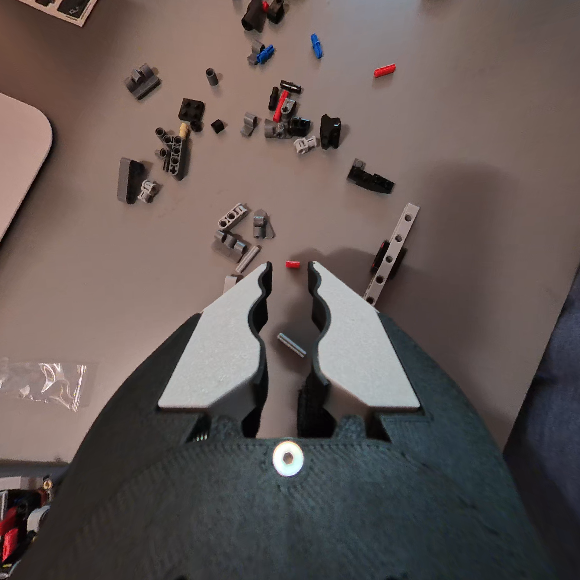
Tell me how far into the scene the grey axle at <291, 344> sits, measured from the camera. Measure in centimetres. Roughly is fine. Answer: 17 cm
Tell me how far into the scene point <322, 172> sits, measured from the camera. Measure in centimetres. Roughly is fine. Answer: 18 cm
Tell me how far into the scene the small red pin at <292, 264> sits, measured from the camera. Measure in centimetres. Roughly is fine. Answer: 17 cm
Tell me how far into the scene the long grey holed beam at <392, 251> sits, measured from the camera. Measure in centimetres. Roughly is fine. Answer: 17 cm
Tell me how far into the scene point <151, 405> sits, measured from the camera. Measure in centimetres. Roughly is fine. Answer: 6 cm
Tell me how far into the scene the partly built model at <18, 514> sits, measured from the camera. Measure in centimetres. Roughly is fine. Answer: 15 cm
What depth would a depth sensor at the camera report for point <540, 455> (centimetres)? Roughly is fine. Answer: 15 cm
